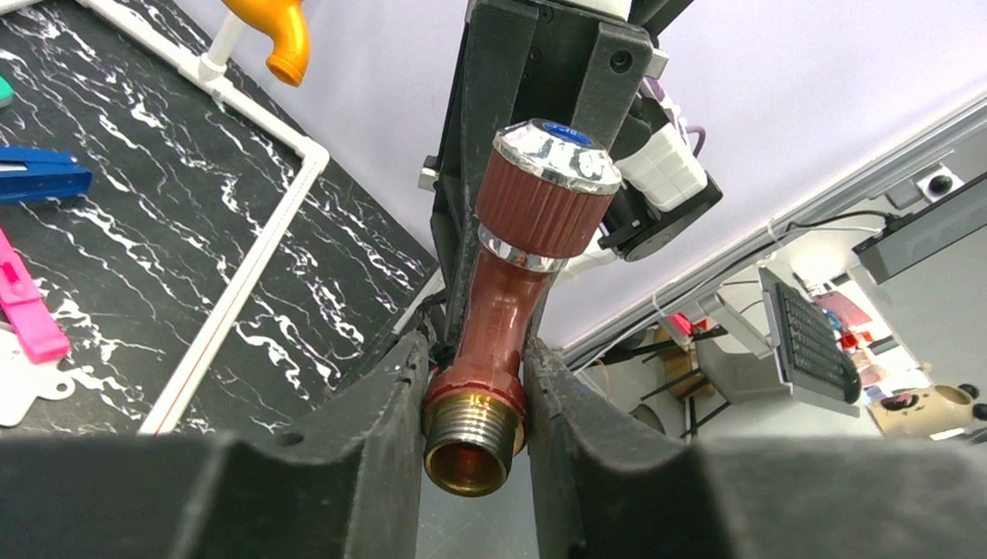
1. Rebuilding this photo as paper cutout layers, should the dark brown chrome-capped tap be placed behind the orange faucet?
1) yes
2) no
2) no
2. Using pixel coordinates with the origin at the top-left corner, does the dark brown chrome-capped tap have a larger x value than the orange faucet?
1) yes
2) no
1) yes
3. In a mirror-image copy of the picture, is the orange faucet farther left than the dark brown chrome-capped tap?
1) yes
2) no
2) no
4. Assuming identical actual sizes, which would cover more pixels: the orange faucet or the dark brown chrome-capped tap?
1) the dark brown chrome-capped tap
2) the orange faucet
1) the dark brown chrome-capped tap
